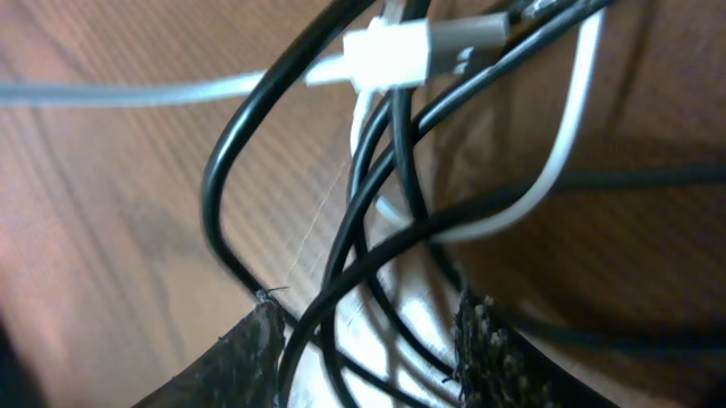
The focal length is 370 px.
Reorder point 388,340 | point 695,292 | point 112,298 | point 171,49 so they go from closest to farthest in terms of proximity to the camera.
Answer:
point 695,292 → point 388,340 → point 171,49 → point 112,298

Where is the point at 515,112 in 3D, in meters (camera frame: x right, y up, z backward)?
(0.047, 0.027, -0.109)

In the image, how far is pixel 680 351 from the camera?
0.093 m

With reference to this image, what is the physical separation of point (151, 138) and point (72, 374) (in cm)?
16.3

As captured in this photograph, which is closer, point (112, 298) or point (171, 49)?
point (171, 49)

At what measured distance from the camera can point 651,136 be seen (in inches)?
3.72

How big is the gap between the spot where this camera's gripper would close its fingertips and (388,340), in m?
0.039

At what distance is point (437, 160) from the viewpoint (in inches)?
4.73

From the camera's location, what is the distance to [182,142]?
17.7 centimetres

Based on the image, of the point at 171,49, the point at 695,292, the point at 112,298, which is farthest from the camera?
the point at 112,298

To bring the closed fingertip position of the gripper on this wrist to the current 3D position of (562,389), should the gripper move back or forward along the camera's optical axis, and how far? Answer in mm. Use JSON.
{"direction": "back", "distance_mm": 35}

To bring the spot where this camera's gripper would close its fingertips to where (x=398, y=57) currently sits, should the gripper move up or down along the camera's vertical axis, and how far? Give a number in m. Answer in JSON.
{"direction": "up", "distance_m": 0.066}

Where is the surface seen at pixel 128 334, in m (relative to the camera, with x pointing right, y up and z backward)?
(-0.126, -0.073, -0.200)

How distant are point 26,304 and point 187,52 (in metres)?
0.221

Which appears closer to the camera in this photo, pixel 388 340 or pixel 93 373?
pixel 388 340

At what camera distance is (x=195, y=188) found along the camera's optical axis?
0.173 metres

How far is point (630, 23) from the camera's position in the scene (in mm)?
96

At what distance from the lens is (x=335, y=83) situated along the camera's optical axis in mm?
137

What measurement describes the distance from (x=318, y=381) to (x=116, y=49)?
0.201 meters

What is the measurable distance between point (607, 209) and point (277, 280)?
118 millimetres

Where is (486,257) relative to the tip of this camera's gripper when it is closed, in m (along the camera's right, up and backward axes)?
(0.039, 0.018, -0.019)

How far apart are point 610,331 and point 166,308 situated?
188 mm

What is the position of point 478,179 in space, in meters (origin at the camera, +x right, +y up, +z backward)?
(0.037, 0.007, -0.115)

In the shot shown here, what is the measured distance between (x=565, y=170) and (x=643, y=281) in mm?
35

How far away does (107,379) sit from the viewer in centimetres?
21.0

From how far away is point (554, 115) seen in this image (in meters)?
0.105

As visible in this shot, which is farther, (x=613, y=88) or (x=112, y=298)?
(x=112, y=298)
